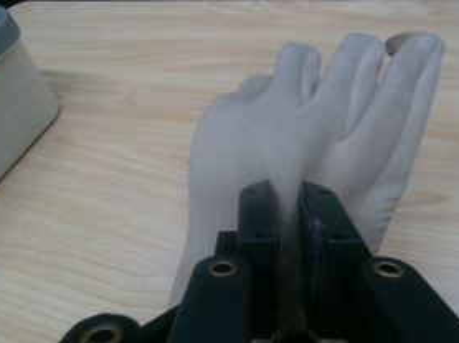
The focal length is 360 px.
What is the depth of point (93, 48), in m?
0.404
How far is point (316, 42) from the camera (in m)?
0.344
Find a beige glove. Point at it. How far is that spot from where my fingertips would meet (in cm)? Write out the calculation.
Where the fingertips would meet: at (277, 218), depth ~ 11.2 cm
Beige glove: at (327, 132), depth ~ 13.2 cm
Forward = object depth - fingertip depth = 13.2 - 11.2 = 2.0 cm
Right of the fingertips ~ 2.0 cm
Down from the fingertips ~ -3.0 cm
Total distance = sqrt(forward**2 + right**2 + down**2) = sqrt(2.0**2 + 2.0**2 + (-3.0)**2) = 4.1 cm
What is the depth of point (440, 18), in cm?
33.6
